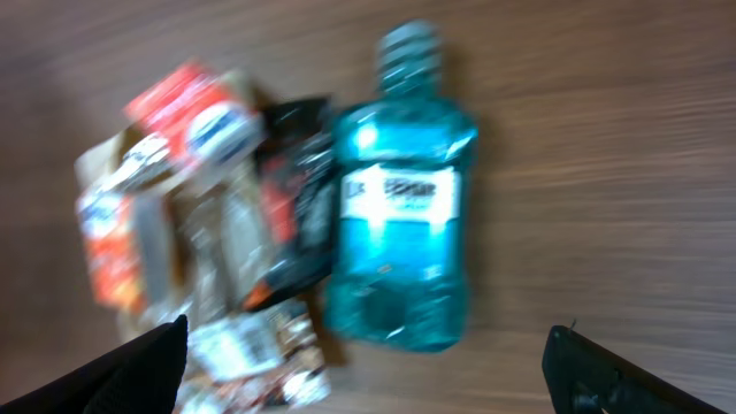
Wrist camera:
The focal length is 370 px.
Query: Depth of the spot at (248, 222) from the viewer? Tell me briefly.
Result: Roughly 25.3 centimetres.
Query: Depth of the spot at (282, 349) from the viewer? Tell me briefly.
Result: Roughly 23.3 centimetres.
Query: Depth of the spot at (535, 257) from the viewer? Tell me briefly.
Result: Roughly 21.0 centimetres.
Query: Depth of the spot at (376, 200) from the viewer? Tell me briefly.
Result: Roughly 20.0 centimetres.
